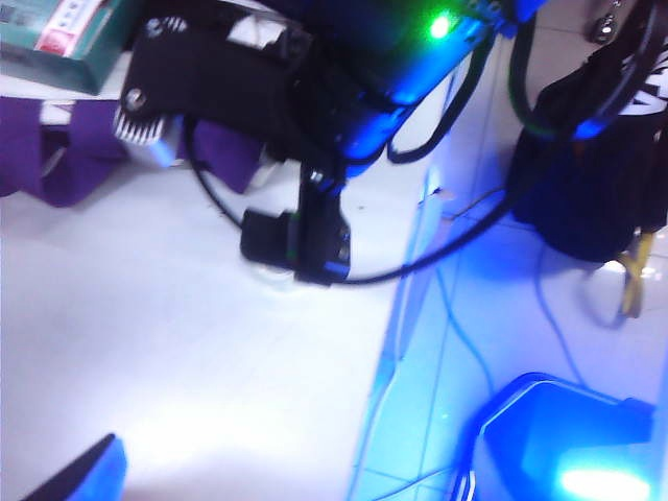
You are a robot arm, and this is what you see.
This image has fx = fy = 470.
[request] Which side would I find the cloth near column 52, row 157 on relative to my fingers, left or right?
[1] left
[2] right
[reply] [1] left
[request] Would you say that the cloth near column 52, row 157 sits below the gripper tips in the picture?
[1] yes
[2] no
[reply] [2] no
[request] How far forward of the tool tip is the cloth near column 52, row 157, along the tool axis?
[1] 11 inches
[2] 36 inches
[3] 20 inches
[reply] [1] 11 inches
